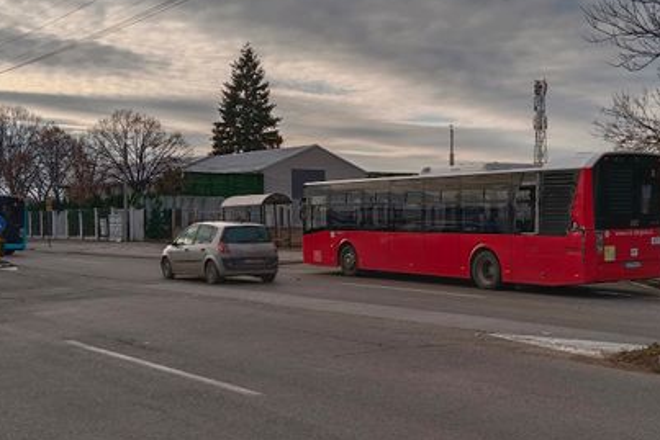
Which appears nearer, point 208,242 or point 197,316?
point 197,316

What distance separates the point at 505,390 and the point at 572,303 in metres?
9.01

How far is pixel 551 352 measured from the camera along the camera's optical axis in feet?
33.1

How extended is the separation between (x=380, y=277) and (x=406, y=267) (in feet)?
7.09

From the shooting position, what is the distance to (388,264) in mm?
22800

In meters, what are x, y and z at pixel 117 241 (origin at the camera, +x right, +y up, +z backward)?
(-14.37, -1.46, -57.97)

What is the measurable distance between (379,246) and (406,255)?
3.99 feet

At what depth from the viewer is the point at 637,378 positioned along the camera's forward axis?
842 centimetres

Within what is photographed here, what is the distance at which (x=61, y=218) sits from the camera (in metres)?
68.1

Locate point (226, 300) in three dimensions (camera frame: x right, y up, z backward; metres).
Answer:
(-2.08, -1.63, -17.16)

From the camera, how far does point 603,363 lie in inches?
366

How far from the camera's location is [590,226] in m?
17.2

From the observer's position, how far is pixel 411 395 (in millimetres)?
7840

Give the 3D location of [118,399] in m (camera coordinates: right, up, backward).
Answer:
(-1.96, -1.68, -7.94)

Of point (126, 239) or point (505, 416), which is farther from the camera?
point (126, 239)

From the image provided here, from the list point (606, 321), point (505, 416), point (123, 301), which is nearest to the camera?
point (505, 416)

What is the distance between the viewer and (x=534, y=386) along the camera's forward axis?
8.10 m

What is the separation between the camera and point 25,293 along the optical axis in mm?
19510

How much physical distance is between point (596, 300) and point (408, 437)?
12.0 m

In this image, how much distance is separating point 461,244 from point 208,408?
13602 millimetres

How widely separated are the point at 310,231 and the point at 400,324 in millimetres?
13412

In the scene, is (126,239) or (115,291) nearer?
(115,291)

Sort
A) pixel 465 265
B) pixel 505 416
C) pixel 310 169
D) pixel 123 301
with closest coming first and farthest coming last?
pixel 505 416 < pixel 123 301 < pixel 465 265 < pixel 310 169
